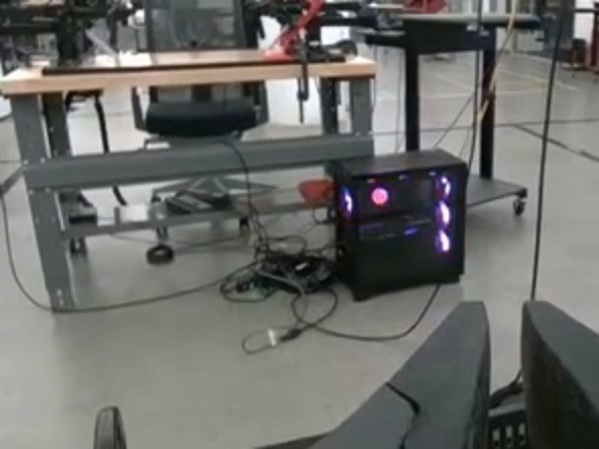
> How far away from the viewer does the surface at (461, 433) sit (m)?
0.06
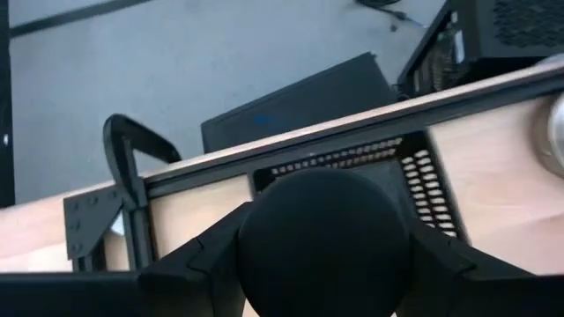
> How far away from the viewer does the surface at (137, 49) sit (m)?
1.32
